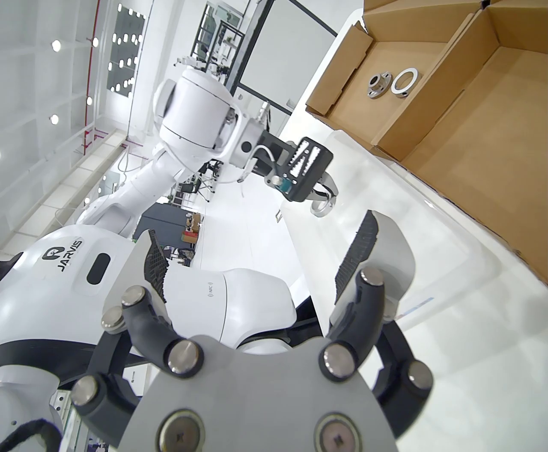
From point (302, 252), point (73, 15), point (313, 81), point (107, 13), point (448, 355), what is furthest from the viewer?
point (107, 13)

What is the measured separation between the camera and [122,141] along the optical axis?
5692 mm

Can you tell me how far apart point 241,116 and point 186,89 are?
7.4 cm

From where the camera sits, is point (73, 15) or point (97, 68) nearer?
point (73, 15)

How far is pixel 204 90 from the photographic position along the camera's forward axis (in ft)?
0.833

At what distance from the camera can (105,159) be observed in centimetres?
547.9

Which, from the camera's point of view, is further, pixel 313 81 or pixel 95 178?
pixel 95 178

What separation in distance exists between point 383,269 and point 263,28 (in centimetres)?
107.8

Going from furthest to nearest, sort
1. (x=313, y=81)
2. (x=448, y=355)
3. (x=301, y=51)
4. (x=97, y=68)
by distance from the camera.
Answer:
(x=97, y=68)
(x=301, y=51)
(x=313, y=81)
(x=448, y=355)

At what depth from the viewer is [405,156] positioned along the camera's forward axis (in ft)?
1.070

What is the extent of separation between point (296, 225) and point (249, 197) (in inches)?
107.85

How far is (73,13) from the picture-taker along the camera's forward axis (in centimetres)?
359.4

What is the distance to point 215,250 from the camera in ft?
12.249

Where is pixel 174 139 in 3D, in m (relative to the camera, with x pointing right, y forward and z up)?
(-0.122, 0.278, 0.105)

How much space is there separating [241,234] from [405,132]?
2.847 meters

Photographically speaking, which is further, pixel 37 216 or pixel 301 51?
pixel 37 216

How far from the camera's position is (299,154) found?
0.225m

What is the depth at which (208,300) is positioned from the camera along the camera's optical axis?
1.495 feet

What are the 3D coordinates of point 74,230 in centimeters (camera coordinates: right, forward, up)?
(-38.5, 40.8, -2.8)

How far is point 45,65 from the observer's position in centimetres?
350.6

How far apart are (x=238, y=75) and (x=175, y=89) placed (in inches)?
29.16

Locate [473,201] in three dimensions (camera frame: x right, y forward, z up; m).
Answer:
(0.257, 0.232, 0.020)

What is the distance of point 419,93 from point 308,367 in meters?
0.365
